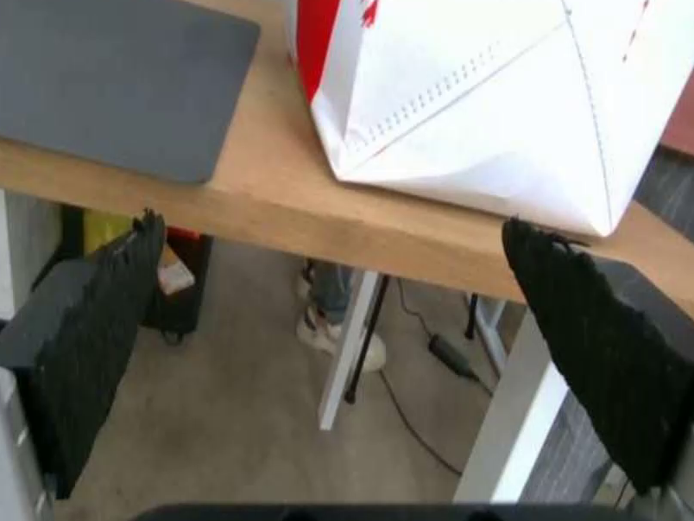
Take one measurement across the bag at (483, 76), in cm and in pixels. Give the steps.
Physical size ≈ 22.9 cm
Endpoints: (300, 76), (687, 76)
Size in pixels = 687 - 300 = 387 px
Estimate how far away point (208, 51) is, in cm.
38.4
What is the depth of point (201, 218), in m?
0.213
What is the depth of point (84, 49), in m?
0.305
